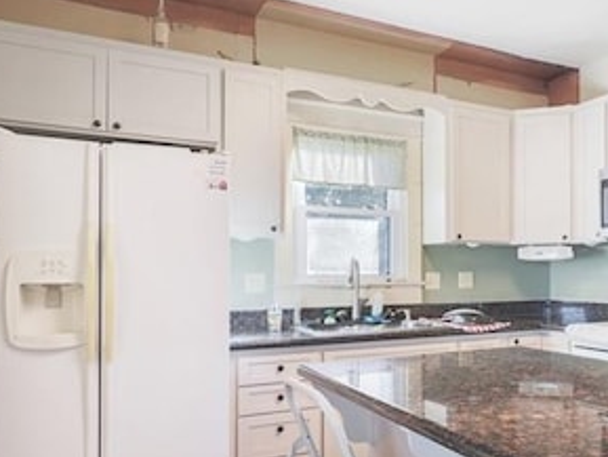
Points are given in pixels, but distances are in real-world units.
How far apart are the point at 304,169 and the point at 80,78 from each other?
1233 mm

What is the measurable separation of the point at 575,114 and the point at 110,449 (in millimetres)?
3150

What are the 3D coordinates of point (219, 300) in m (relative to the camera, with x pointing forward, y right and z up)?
(2.73, -0.33, -0.32)

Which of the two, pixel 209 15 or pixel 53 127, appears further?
pixel 209 15

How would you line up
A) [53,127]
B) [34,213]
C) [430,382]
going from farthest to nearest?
[53,127] > [34,213] > [430,382]

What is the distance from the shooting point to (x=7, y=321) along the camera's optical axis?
8.19ft

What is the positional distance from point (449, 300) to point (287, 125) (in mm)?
1562

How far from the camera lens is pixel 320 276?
12.4 feet

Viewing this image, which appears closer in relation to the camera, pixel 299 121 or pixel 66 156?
pixel 66 156

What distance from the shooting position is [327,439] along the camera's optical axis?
300 centimetres

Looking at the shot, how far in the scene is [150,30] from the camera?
351cm

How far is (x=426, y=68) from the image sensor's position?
158 inches

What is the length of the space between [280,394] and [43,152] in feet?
4.65

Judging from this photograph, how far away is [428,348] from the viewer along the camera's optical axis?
10.6 feet

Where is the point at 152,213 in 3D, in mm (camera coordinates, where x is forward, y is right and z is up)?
(2664, -576, 48)

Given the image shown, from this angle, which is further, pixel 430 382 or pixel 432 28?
pixel 432 28

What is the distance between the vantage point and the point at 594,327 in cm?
313

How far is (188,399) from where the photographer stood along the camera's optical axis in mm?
2654

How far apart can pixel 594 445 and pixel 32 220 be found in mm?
2225

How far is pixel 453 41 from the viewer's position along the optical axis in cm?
372

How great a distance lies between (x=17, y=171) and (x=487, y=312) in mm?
2830

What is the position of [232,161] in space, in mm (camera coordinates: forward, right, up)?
(3231, -322, 325)

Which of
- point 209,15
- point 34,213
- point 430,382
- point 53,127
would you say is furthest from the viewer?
point 209,15
